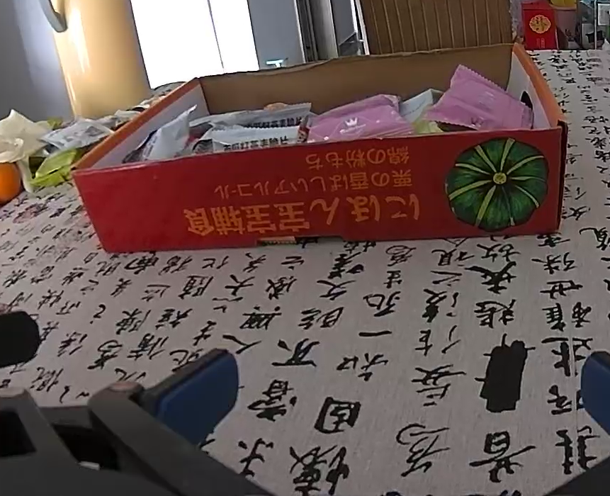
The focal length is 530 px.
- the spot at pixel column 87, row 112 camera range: 30.5 in
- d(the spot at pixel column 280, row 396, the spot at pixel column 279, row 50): 127.5 in
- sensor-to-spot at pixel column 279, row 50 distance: 125.7 in
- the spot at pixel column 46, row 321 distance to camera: 12.8 in
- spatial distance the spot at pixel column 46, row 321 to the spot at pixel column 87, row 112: 21.5 in
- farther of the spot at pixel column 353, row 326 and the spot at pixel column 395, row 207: the spot at pixel column 395, row 207
